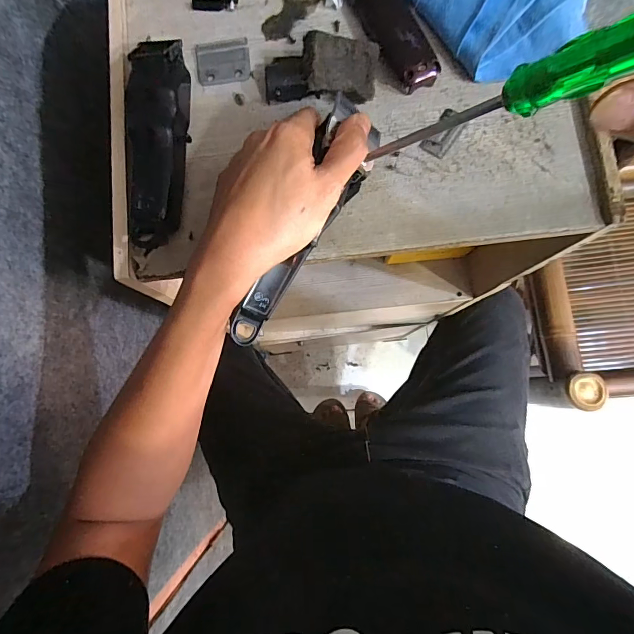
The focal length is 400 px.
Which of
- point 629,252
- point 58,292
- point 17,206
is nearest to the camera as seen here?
point 17,206

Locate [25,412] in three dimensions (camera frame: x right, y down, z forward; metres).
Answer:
(-0.289, 0.095, 0.374)

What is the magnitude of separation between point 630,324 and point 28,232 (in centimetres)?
111.3

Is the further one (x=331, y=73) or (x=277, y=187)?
(x=331, y=73)

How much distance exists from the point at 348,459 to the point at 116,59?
517 mm

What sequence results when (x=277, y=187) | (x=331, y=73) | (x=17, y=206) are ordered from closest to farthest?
(x=277, y=187), (x=331, y=73), (x=17, y=206)

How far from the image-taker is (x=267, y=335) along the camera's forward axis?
2.827 feet

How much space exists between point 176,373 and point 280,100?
9.55 inches

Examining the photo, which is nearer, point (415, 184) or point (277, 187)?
point (277, 187)

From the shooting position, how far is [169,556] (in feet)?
2.13

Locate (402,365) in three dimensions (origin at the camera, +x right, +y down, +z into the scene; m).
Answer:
(0.248, 0.144, 1.184)

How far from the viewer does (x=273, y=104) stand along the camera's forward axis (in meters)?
0.34

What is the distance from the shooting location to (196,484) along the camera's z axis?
79.6 cm

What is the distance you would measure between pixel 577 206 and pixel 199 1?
36.4 cm

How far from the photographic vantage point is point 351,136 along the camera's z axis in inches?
10.07

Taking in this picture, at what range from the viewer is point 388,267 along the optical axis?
1.965ft

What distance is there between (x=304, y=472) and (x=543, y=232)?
1.295 feet

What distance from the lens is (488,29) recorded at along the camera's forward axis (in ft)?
1.05

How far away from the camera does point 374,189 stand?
32.9cm

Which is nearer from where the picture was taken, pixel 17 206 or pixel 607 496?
pixel 17 206

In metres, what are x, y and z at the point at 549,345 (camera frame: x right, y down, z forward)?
(0.443, 0.055, 0.784)

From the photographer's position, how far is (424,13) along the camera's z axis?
33.5 centimetres

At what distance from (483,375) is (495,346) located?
5.6 cm
